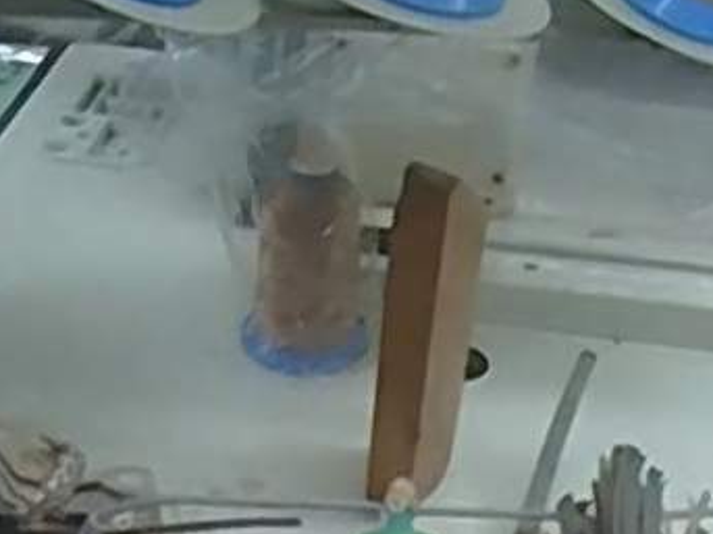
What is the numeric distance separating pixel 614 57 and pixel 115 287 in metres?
0.390

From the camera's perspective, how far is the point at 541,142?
88.1 centimetres

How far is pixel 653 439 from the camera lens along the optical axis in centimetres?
66.7

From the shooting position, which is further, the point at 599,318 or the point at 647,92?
the point at 647,92

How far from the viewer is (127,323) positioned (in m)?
0.750

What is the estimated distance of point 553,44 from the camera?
2.988 ft

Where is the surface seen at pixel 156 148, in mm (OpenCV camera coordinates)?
(-139, -82, 907)

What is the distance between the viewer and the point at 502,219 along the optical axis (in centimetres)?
81.1

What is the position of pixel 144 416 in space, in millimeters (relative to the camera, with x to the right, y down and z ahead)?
(-111, 79, 685)

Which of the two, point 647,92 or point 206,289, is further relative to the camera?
point 647,92

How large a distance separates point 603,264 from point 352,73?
0.604 feet

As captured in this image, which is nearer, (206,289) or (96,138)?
(206,289)

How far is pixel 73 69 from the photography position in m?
0.981

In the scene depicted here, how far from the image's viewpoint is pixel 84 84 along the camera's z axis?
0.960 metres

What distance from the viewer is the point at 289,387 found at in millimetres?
694

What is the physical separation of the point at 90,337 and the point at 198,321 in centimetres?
6.2

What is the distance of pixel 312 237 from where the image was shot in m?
0.670

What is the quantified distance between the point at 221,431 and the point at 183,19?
221mm

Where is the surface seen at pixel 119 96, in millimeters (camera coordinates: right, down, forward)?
(-172, -124, 948)

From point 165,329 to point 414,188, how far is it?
0.261 m

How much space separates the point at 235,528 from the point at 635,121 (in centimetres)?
45.9
